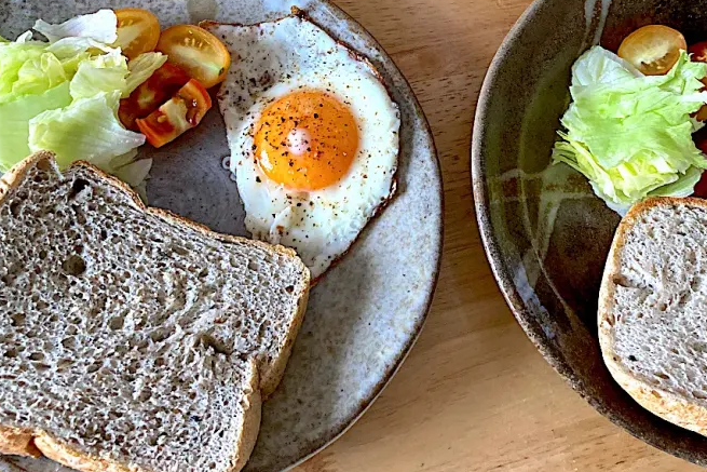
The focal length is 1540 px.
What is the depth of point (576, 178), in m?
0.592
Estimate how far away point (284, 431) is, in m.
0.527
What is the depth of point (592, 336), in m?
0.561
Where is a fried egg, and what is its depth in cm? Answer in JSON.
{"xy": [308, 135], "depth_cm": 56.1}
